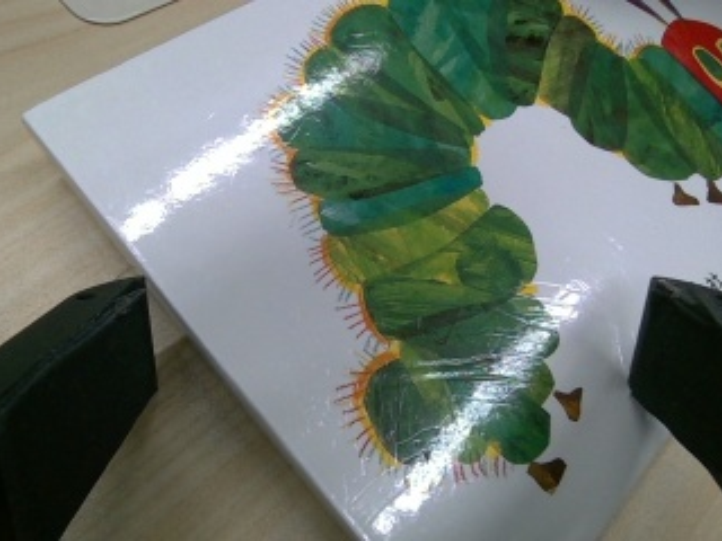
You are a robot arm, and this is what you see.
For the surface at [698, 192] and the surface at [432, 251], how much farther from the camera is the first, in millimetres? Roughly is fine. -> 21
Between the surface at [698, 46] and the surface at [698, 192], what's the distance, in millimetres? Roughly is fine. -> 58
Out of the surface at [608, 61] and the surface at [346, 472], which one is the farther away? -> surface at [608, 61]
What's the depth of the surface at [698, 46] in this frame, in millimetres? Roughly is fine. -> 142
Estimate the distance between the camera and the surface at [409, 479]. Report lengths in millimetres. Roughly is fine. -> 77
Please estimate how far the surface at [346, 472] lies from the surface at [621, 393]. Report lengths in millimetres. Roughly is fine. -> 52
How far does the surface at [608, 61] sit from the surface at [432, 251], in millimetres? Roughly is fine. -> 77
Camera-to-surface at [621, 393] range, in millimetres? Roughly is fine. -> 89
